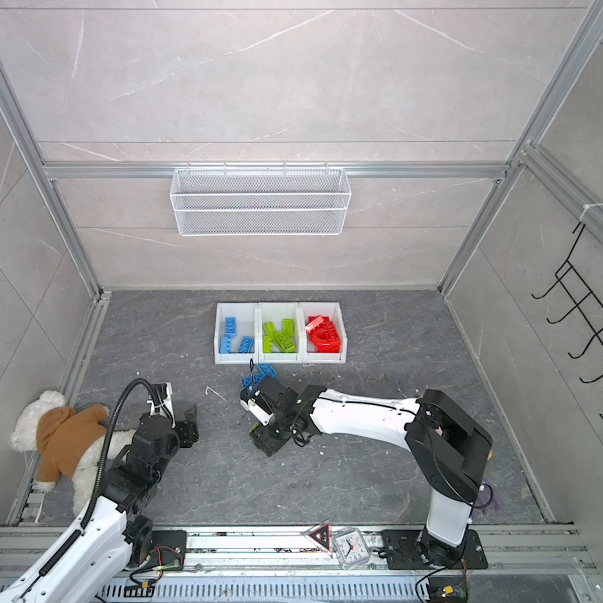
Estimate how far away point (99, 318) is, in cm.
118.5
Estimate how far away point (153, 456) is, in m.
0.633
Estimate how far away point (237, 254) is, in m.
1.169
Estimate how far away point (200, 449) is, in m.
0.888
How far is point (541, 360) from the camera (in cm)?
87.1
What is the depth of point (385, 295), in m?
1.217
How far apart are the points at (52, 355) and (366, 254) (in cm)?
98.4
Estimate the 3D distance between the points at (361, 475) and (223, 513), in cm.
32.7
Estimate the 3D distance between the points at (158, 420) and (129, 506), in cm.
13.9
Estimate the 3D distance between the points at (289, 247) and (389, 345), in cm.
42.6
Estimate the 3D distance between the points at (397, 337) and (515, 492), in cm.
46.9
